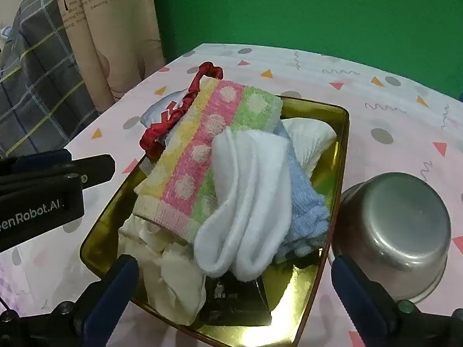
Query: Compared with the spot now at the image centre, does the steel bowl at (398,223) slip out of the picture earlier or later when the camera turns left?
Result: earlier
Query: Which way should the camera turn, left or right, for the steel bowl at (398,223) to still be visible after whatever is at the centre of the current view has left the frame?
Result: right
